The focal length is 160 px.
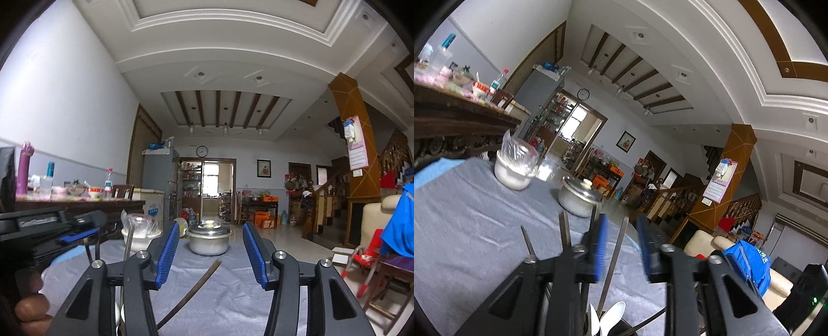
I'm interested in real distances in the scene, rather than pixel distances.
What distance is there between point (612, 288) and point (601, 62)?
13.310 feet

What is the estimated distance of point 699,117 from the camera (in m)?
3.005

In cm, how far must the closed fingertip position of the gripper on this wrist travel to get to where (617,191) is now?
514.0

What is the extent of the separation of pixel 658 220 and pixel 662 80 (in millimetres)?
3056

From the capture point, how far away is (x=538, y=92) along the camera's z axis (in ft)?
7.623

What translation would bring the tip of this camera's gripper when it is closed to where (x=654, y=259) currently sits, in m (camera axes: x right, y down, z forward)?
(0.018, 0.008, -0.057)

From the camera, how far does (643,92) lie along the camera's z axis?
350.4cm

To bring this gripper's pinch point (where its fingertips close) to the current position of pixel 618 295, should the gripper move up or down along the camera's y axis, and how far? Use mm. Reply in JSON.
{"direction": "down", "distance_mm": 244}

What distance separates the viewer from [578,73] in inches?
154.24

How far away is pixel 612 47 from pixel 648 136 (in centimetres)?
337.5

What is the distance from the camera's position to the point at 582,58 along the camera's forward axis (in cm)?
311.9

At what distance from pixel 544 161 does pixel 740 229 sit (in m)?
5.497

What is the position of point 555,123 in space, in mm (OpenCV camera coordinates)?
(-1964, -1604, 4262)

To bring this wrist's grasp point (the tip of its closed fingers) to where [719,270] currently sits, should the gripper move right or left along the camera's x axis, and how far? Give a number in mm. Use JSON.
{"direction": "right", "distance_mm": 46}

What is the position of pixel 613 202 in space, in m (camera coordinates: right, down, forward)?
(-0.202, 0.700, 4.302)

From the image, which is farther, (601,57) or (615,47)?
(601,57)

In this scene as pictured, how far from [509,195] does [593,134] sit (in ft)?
14.897

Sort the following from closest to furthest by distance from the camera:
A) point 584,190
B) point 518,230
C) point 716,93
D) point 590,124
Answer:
1. point 518,230
2. point 584,190
3. point 716,93
4. point 590,124

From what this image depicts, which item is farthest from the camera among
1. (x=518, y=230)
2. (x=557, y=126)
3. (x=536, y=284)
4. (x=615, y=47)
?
(x=557, y=126)

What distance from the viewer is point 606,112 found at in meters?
4.655

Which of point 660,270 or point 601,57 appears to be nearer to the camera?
point 660,270

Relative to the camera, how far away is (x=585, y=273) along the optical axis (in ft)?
0.202

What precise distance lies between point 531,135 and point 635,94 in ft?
9.302

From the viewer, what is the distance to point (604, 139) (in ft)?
15.878

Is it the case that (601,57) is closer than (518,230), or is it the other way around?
(518,230)

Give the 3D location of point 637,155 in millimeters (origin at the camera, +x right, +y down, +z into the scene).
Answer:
(562, -750, 5313)

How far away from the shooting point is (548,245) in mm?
341
